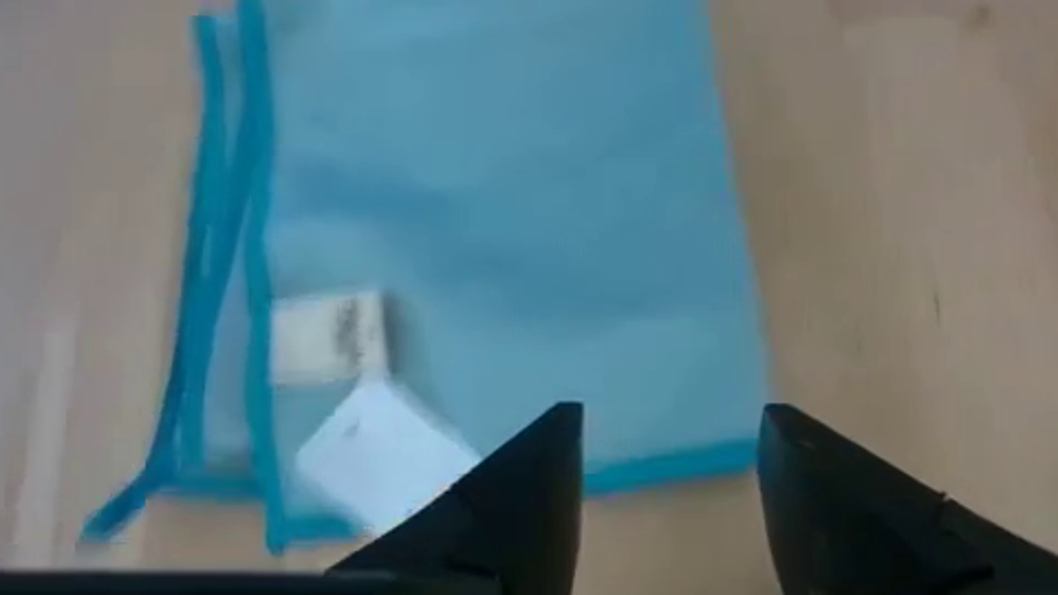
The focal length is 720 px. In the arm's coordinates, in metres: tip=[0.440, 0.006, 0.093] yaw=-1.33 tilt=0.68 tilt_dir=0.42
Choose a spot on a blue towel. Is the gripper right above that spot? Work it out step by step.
Blue towel: pixel (463, 161)
Where the gripper would land: (700, 489)
Gap right in the image: about -0.073 m
Gap up in the image: about 0.108 m
Image right, in the arm's axes = (cos(yaw), sin(yaw)) = (cos(-1.33), sin(-1.33)) = (0.238, -0.971)
Image up, in the arm's axes = (-sin(yaw), cos(yaw)) = (0.971, 0.238)
Move = gap right * image right + gap up * image up = -0.073 * (0.238, -0.971) + 0.108 * (0.971, 0.238) = (0.087, 0.097) m
Target = tip + move = (0.440, 0.006) + (0.087, 0.097) = (0.527, 0.103) m
Length of the move = sqrt(0.087^2 + 0.097^2) = 0.130 m
Lined up (within 0.02 m)? 0.130 >= 0.02, so no
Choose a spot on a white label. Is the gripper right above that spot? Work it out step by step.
White label: pixel (327, 327)
Where the gripper would land: (700, 489)
Gap right in the image: about -0.117 m
Gap up in the image: about 0.052 m
Image right, in the arm's axes = (cos(yaw), sin(yaw)) = (cos(-1.33), sin(-1.33)) = (0.238, -0.971)
Image up, in the arm's axes = (-sin(yaw), cos(yaw)) = (0.971, 0.238)
Move = gap right * image right + gap up * image up = -0.117 * (0.238, -0.971) + 0.052 * (0.971, 0.238) = (0.023, 0.126) m
Target = tip + move = (0.440, 0.006) + (0.023, 0.126) = (0.463, 0.132) m
Length of the move = sqrt(0.023^2 + 0.126^2) = 0.128 m
Lined up (within 0.02 m)? 0.128 >= 0.02, so no
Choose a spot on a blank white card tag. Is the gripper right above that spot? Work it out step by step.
Blank white card tag: pixel (380, 459)
Where the gripper would land: (700, 489)
Gap right in the image: about -0.095 m
Gap up in the image: about 0.010 m
Image right, in the arm's axes = (cos(yaw), sin(yaw)) = (cos(-1.33), sin(-1.33)) = (0.238, -0.971)
Image up, in the arm's axes = (-sin(yaw), cos(yaw)) = (0.971, 0.238)
Move = gap right * image right + gap up * image up = -0.095 * (0.238, -0.971) + 0.010 * (0.971, 0.238) = (-0.013, 0.095) m
Target = tip + move = (0.440, 0.006) + (-0.013, 0.095) = (0.427, 0.101) m
Length of the move = sqrt((-0.013)^2 + 0.095^2) = 0.096 m
Lined up (within 0.02 m)? 0.096 >= 0.02, so no
